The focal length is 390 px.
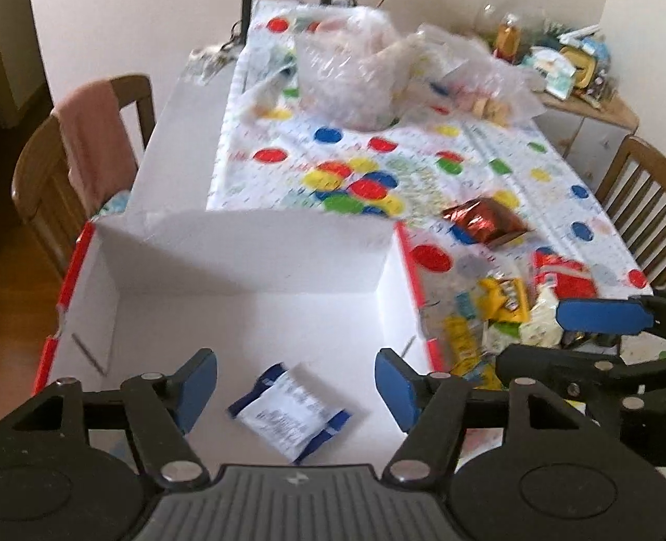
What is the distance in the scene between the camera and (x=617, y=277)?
0.495 metres

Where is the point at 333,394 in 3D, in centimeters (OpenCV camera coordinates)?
(0.1, 11.0, 33.6)

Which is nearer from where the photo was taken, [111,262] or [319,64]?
[111,262]

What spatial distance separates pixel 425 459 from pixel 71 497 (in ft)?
0.201

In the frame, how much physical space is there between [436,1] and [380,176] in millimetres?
752

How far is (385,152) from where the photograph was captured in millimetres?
593

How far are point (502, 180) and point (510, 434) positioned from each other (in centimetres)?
61.0

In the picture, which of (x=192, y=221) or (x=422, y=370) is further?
(x=192, y=221)

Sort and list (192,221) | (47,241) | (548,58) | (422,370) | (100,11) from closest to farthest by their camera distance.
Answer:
(422,370)
(192,221)
(47,241)
(100,11)
(548,58)

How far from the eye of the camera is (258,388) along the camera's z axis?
1.032 ft

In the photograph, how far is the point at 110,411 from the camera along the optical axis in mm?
82

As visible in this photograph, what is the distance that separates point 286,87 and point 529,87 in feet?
1.640

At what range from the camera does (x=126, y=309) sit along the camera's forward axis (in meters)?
0.354

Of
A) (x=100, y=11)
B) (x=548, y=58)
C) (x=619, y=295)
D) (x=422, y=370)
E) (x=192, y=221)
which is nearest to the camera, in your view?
(x=422, y=370)

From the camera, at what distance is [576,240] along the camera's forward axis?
53.4cm

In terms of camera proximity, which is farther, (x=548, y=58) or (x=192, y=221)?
(x=548, y=58)

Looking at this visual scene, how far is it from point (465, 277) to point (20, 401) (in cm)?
127.9

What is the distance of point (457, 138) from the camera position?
660 millimetres

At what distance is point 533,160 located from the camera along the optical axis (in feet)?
2.190

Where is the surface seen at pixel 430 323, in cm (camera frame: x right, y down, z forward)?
(10.3, 5.6, 40.2)

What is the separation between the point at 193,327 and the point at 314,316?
0.120 m

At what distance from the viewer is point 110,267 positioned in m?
0.332

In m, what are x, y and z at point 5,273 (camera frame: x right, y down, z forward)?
(-1.302, 0.021, 1.153)
